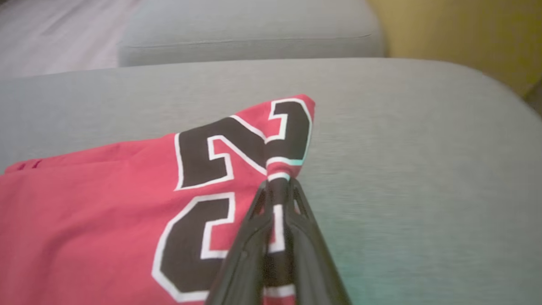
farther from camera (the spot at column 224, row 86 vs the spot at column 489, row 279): spot at column 224, row 86
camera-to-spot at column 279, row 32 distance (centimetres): 43
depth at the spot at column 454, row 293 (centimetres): 13
